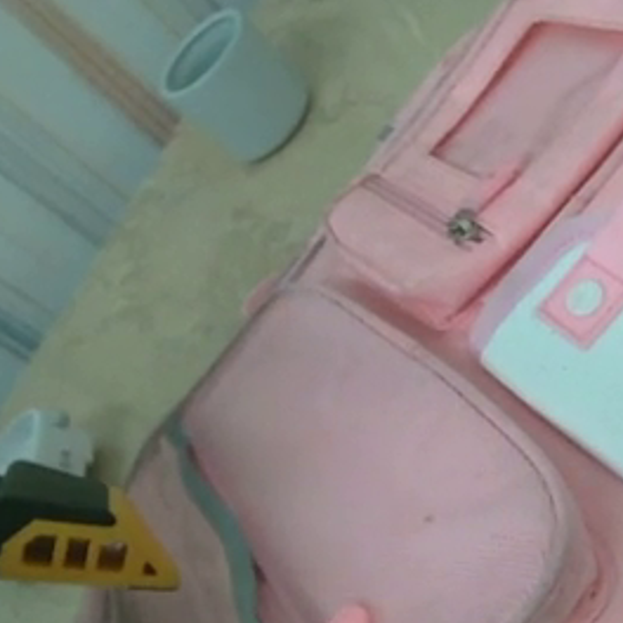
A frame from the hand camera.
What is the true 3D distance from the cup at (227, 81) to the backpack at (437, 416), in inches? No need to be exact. 15 inches.
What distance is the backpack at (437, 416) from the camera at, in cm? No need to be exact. 30 centimetres.
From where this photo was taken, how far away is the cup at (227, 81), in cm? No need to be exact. 59 centimetres.
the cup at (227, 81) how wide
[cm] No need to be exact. 10 centimetres.
